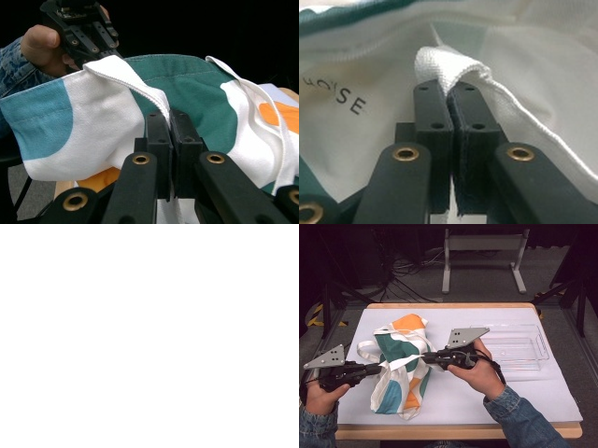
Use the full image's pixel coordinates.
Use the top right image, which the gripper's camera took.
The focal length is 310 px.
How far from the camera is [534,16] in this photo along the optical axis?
0.136 meters

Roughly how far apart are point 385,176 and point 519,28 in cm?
10.4

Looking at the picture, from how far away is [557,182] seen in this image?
0.068 meters

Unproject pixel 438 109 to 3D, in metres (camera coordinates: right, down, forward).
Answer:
(-0.003, -0.001, 0.094)

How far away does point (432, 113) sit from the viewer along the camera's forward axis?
91 millimetres

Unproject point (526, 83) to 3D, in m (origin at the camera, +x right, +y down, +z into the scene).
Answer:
(0.038, -0.014, 0.156)

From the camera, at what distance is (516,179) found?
7.0cm

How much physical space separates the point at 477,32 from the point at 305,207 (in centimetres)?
11.1

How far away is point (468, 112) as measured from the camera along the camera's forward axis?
0.303ft

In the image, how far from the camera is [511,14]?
0.452ft

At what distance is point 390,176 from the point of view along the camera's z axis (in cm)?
6.8

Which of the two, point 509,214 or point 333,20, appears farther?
point 333,20

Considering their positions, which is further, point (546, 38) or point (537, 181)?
point (546, 38)

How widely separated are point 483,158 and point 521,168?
14 millimetres

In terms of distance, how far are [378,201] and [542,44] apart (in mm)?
116

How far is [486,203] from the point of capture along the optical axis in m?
0.089
